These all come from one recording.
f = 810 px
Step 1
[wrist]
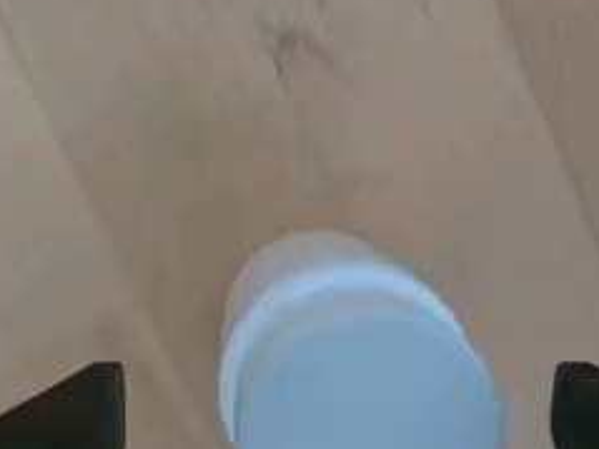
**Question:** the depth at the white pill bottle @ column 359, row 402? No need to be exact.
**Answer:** 10 cm

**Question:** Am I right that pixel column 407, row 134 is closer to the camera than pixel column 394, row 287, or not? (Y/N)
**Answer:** N

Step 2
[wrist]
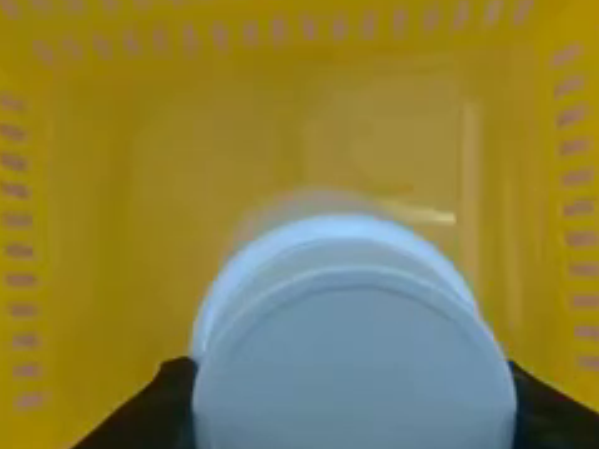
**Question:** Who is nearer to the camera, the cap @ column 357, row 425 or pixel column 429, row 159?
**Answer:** the cap @ column 357, row 425

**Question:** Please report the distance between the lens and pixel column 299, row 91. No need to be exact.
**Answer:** 20 cm

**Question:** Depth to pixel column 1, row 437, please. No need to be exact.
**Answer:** 16 cm

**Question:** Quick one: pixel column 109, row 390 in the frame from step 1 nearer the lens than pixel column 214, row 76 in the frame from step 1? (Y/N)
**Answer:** Y

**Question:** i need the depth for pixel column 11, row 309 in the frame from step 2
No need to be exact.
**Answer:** 18 cm

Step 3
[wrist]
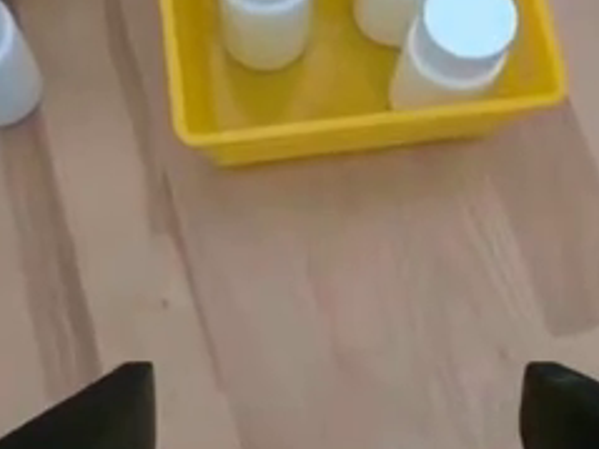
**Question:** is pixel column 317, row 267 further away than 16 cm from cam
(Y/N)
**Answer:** Y

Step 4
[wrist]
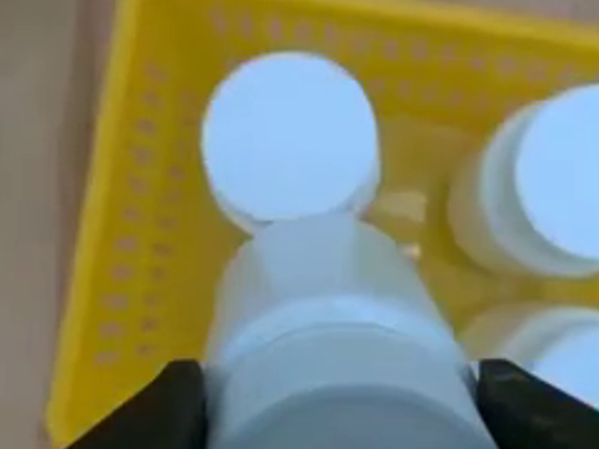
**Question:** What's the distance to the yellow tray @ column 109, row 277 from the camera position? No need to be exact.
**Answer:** 18 cm

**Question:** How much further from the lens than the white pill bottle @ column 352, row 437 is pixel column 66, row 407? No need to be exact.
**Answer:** 9 cm

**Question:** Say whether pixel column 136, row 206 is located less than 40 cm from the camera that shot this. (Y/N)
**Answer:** Y

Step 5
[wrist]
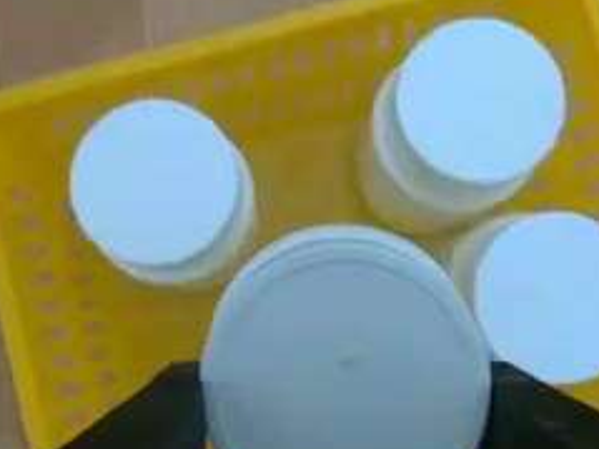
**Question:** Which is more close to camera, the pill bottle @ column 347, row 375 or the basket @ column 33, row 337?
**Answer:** the pill bottle

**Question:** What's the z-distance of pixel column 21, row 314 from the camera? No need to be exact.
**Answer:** 18 cm

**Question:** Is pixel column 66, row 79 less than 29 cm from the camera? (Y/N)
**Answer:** Y

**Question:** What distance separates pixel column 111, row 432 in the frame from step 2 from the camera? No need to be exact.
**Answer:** 8 cm

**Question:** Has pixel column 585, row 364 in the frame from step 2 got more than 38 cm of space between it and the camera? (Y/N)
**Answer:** N

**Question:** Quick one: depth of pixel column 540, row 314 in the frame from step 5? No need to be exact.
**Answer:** 16 cm

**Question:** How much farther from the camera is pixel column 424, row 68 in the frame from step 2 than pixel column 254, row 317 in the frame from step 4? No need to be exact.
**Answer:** 10 cm

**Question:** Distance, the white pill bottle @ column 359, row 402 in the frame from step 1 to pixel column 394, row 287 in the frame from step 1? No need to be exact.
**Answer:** 2 cm

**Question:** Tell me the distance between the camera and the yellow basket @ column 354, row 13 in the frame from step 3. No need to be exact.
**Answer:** 38 cm

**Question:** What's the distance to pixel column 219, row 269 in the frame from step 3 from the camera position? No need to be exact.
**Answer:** 35 cm

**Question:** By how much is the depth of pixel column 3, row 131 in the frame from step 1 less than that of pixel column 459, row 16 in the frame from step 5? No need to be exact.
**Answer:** 3 cm

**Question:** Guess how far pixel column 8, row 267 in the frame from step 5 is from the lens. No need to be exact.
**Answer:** 18 cm

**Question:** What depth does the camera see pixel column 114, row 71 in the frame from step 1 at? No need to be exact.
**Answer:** 16 cm

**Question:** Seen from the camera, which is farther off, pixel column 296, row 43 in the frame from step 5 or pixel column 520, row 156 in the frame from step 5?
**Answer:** pixel column 296, row 43 in the frame from step 5

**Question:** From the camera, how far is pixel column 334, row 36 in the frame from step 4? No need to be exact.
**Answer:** 20 cm

